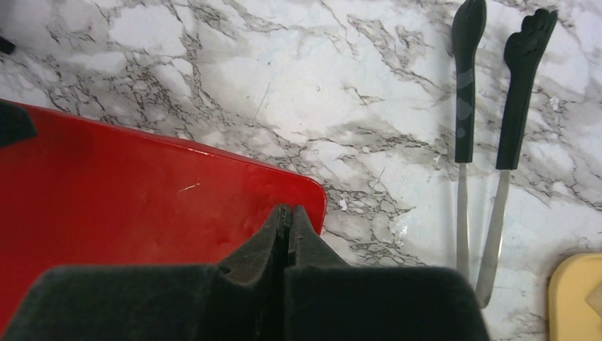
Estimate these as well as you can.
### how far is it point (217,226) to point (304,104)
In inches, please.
~5 in.

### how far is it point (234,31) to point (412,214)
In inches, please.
~8 in.

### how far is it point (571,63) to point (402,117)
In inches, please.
~6 in.

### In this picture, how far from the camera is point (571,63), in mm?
~267 mm.

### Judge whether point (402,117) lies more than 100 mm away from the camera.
Yep.

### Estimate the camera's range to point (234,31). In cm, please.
~24 cm.

